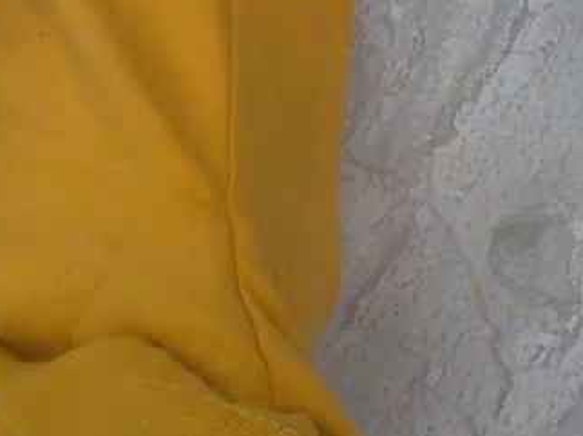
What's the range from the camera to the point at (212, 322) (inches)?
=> about 7.3 in
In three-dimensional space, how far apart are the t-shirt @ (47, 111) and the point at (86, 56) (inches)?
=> about 0.9 in
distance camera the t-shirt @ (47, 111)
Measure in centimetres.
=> about 24.5 cm
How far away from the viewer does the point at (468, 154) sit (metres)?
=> about 0.248 m
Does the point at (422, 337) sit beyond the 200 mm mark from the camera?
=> yes
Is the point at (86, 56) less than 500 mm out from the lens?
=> yes
